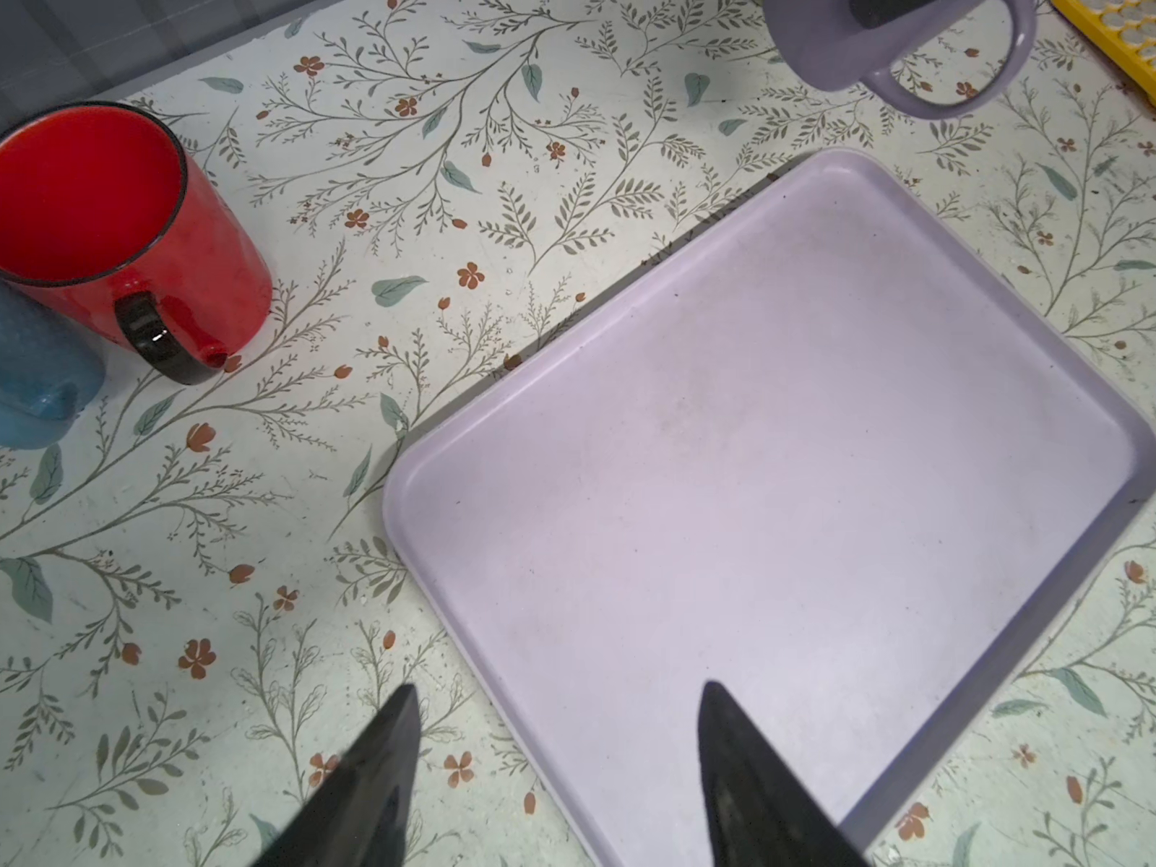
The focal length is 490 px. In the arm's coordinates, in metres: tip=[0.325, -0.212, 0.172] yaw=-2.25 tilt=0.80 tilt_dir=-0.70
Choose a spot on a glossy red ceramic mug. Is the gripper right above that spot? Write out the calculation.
Glossy red ceramic mug: at (97, 218)
Spot straight below the gripper: (545, 654)
Gap right in the image ≈ -0.228 m
Gap up in the image ≈ 0.196 m
Image right, in the arm's axes = (cos(yaw), sin(yaw)) = (cos(-2.25), sin(-2.25)) = (-0.628, -0.778)
Image up, in the arm's axes = (-sin(yaw), cos(yaw)) = (0.778, -0.628)
Move = gap right * image right + gap up * image up = -0.228 * (-0.628, -0.778) + 0.196 * (0.778, -0.628) = (0.296, 0.054) m
Goal = tip + move = (0.325, -0.212) + (0.296, 0.054) = (0.621, -0.158) m
Distance to move = sqrt(0.296^2 + 0.054^2) = 0.301 m
Lined up (within 0.02 m)? 0.301 >= 0.02, so no
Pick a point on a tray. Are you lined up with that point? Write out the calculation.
Tray: at (805, 480)
Spot straight below the gripper: (545, 654)
Gap right in the image ≈ 0.145 m
Gap up in the image ≈ 0.083 m
Image right, in the arm's axes = (cos(yaw), sin(yaw)) = (cos(-2.25), sin(-2.25)) = (-0.628, -0.778)
Image up, in the arm's axes = (-sin(yaw), cos(yaw)) = (0.778, -0.628)
Move = gap right * image right + gap up * image up = 0.145 * (-0.628, -0.778) + 0.083 * (0.778, -0.628) = (-0.026, -0.165) m
Goal = tip + move = (0.325, -0.212) + (-0.026, -0.165) = (0.299, -0.377) m
Distance to move = sqrt((-0.026)^2 + (-0.165)^2) = 0.167 m
Lined up (within 0.02 m)? 0.167 >= 0.02, so no
